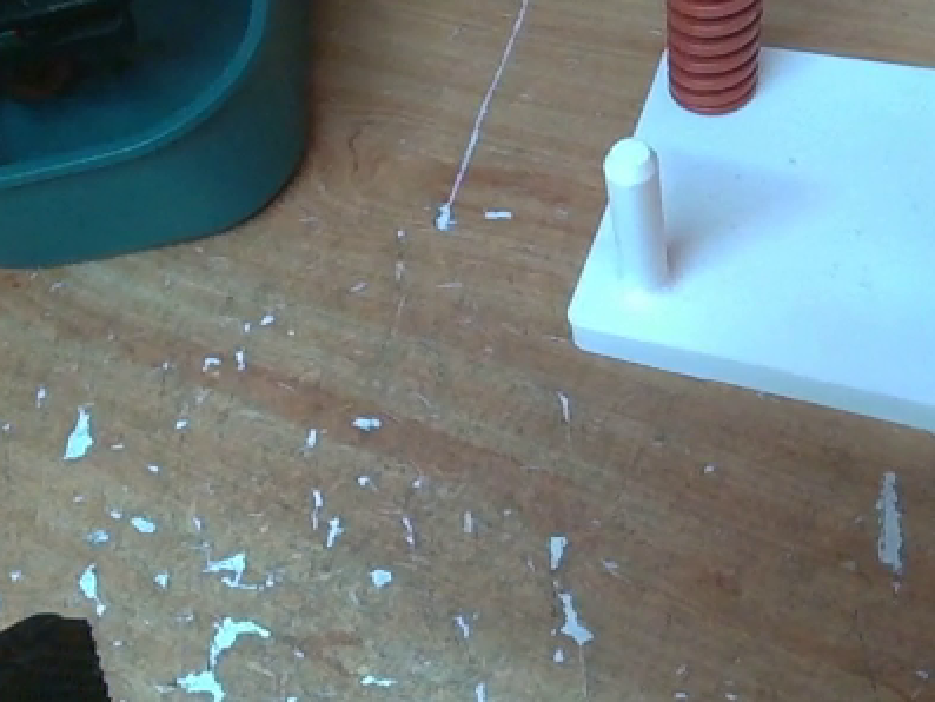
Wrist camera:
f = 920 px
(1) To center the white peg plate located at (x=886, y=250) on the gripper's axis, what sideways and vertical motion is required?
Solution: right: 10.2 centimeters and down: 2.5 centimeters
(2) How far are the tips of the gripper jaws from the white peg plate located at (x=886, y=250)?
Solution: around 21.0 centimeters
